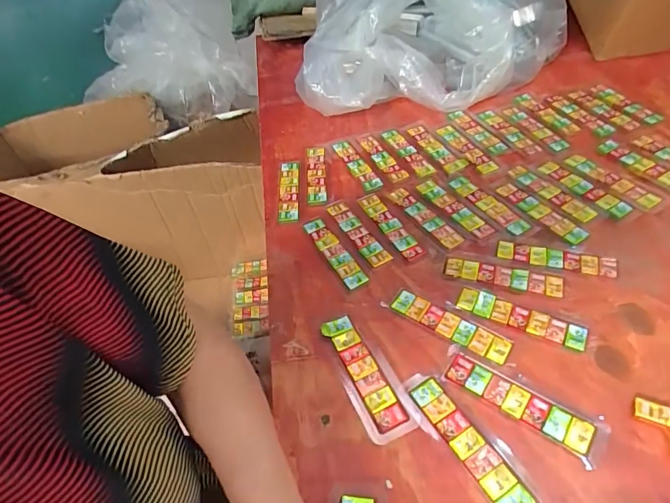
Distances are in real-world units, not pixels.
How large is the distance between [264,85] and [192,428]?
64.9 centimetres

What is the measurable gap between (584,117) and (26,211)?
0.694m

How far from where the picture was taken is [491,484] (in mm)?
330

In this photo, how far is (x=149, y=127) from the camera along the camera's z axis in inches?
59.99

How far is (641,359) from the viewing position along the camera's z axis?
393mm

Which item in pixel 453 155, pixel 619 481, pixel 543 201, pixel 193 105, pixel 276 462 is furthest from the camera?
pixel 193 105

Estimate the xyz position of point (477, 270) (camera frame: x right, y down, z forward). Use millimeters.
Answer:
(155, 21, 465)

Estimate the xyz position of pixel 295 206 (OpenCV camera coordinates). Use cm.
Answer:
(-5.1, -5.9, 56.5)

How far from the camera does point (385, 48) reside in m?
0.718

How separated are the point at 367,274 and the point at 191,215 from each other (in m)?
0.507

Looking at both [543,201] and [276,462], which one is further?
[543,201]

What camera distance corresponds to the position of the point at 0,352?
0.197 metres

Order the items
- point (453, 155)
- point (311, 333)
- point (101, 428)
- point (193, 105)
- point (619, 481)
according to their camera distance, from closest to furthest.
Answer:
point (101, 428), point (619, 481), point (311, 333), point (453, 155), point (193, 105)

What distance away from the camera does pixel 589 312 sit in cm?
42.5

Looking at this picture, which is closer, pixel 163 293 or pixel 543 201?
pixel 163 293

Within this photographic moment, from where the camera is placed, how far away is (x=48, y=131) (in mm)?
1667

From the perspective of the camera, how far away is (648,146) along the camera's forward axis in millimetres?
580

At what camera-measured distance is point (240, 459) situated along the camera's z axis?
0.293m

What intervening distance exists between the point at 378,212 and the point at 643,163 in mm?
349

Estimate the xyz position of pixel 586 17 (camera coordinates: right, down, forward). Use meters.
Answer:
(0.432, -0.402, 0.739)

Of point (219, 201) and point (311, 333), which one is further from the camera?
point (219, 201)

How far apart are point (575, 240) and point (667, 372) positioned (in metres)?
0.159

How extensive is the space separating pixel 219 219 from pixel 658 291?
716mm
